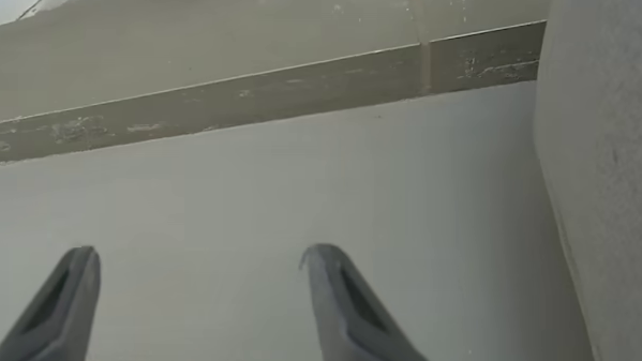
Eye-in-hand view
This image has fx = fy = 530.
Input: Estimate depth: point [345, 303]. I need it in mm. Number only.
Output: 93
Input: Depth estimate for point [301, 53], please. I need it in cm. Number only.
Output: 58.0
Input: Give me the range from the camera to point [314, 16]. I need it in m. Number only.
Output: 0.613
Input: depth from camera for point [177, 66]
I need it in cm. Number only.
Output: 60.7
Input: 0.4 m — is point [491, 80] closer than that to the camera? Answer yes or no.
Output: no
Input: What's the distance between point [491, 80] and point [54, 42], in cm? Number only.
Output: 56.6
